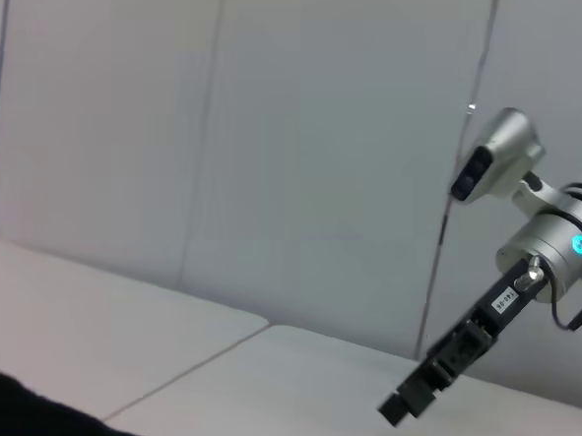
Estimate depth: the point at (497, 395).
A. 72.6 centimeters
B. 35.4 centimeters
A
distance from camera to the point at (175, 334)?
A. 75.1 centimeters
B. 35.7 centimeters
A
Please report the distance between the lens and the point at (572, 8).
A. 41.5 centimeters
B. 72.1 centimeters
B
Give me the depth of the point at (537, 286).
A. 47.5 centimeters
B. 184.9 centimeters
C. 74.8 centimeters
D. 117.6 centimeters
A
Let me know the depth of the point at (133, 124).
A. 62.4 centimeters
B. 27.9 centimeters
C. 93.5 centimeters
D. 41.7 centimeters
C
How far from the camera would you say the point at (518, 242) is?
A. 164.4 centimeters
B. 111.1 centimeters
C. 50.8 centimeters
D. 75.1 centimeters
C
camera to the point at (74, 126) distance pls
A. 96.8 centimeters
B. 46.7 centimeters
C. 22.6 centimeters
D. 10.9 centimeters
A
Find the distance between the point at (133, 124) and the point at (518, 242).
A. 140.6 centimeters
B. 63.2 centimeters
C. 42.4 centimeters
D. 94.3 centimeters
B
